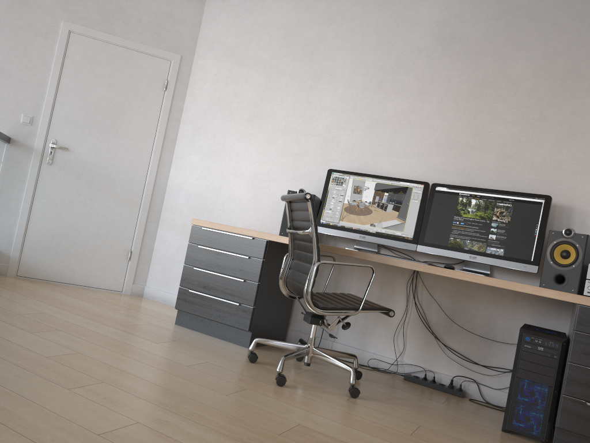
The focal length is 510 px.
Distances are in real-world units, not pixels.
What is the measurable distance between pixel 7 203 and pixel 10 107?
2.54 ft

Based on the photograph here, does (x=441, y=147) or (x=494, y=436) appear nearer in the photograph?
(x=494, y=436)

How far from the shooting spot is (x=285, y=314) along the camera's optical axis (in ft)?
12.0

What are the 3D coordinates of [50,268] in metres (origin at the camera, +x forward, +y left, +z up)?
(4.22, 2.02, -0.39)

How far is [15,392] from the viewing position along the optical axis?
1.84 metres

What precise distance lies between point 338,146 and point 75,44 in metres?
2.37

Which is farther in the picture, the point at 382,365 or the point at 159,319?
the point at 159,319

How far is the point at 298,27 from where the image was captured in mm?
4069

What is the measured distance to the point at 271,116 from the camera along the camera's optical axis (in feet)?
13.4

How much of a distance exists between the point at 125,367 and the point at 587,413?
216cm

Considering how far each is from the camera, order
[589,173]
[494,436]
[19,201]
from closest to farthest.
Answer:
[494,436]
[589,173]
[19,201]

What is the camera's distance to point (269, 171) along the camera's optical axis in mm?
4023

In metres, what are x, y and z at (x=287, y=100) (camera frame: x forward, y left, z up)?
(4.03, 0.06, 0.96)

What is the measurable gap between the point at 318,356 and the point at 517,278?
1.32 m

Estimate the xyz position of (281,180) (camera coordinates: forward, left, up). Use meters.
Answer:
(3.96, 0.11, 0.32)

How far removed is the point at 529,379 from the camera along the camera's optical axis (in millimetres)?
2527

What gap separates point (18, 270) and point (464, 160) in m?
3.54

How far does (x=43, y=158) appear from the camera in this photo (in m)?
4.18

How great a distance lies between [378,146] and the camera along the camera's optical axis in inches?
143

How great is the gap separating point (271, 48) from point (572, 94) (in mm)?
2243

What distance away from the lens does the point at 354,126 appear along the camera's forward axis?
374cm

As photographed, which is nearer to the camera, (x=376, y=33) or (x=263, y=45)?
(x=376, y=33)

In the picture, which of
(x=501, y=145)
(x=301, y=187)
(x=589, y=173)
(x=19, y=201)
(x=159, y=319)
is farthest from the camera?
(x=19, y=201)
